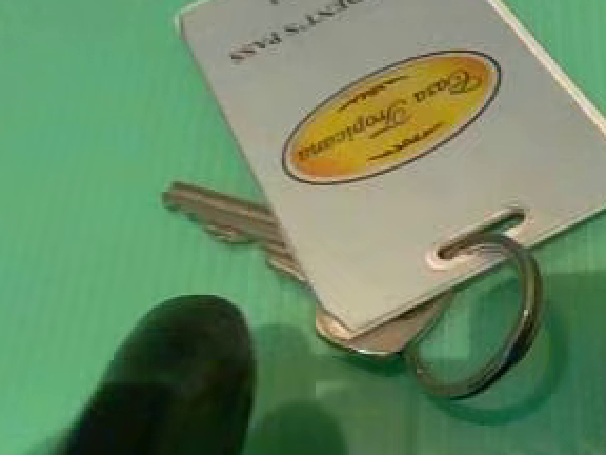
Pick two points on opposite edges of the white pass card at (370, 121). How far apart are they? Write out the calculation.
Real span ≈ 5.0 cm
Edge pixels: (260, 178), (534, 38)
Span in pixels = √((534 - 260)² + (178 - 38)²) = 308 px
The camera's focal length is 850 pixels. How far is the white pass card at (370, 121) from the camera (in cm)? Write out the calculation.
Depth = focal length · real span / span in pixels = 850 · 5.0 / 308 = 13.8 cm
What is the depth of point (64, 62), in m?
0.171
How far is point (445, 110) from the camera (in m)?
0.134
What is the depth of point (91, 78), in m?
0.166
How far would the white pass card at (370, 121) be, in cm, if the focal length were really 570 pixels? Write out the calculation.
Depth = focal length · real span / span in pixels = 570 · 5.0 / 308 = 9.3 cm
